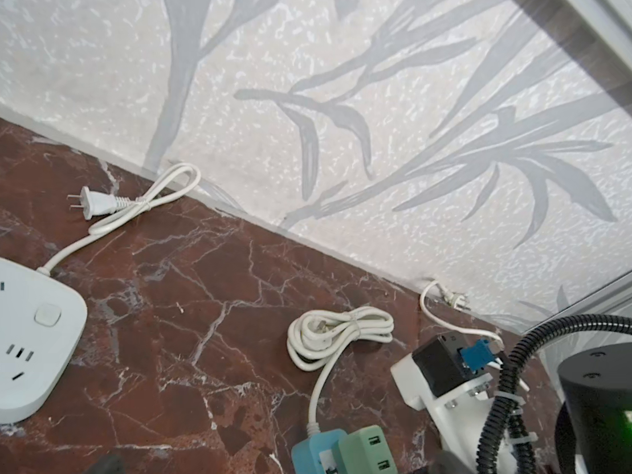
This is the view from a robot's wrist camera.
Q1. Who's closer to the camera, the spot at pixel 282,198 or the spot at pixel 258,336?
A1. the spot at pixel 258,336

Q2. Work out whether the spot at pixel 465,253 or the spot at pixel 41,419 is the more distant one.
A2. the spot at pixel 465,253

Q3. Nearer to camera: the spot at pixel 400,67, or the spot at pixel 295,408?
A3. the spot at pixel 295,408

Q4. Measure how far the spot at pixel 295,408 and the spot at pixel 400,67 are from each other.
A4. approximately 367 mm

Q5. Tell me the distance from the viewpoint to the spot at pixel 314,90.
A5. approximately 457 mm

